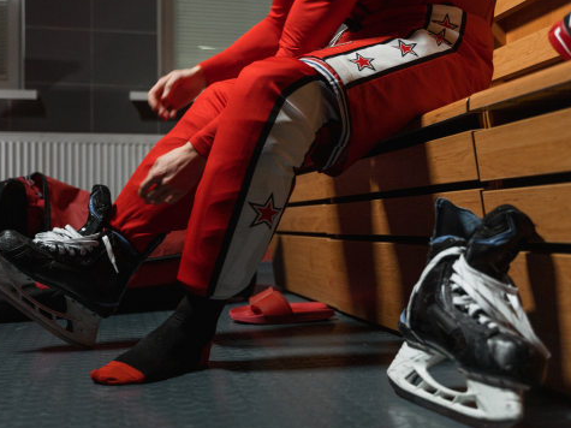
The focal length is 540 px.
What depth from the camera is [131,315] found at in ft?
4.49

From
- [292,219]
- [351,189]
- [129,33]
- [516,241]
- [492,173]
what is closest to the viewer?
[516,241]

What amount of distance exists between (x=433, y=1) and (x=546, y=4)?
687 millimetres

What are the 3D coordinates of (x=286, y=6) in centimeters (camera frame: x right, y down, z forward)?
(0, -42, 109)

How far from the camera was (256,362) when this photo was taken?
865 millimetres

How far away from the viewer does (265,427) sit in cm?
58

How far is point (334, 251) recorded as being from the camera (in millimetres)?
1300

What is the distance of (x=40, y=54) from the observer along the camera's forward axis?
2855 millimetres

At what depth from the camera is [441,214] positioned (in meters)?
0.67

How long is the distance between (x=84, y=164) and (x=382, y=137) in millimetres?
2272

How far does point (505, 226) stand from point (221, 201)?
13.8 inches

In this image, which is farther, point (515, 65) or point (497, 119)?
point (515, 65)

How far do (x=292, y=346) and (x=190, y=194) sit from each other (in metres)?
0.33

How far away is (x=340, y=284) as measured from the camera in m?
1.28

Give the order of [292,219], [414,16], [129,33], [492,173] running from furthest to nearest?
[129,33] → [292,219] → [414,16] → [492,173]

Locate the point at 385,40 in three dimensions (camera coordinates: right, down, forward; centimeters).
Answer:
(16, -28, 86)

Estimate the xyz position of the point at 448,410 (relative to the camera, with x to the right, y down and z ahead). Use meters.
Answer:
(0.17, 0.21, 0.58)

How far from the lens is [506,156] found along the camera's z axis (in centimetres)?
69

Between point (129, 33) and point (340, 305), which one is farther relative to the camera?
point (129, 33)

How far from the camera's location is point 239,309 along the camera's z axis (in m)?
1.33

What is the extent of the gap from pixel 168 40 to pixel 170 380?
264 cm

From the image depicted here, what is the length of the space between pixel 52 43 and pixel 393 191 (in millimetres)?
2490

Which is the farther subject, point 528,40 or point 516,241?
point 528,40
